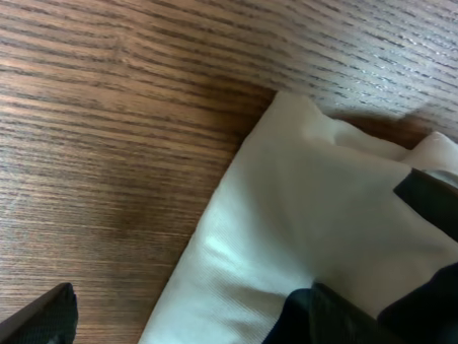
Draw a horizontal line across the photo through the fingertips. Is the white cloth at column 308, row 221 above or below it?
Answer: The white cloth at column 308, row 221 appears above the fingertips in the photo.
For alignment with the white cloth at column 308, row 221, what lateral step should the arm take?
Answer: Estimate: 3.8 centimeters right.
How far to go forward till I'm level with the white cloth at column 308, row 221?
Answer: Estimated 2.1 centimeters.
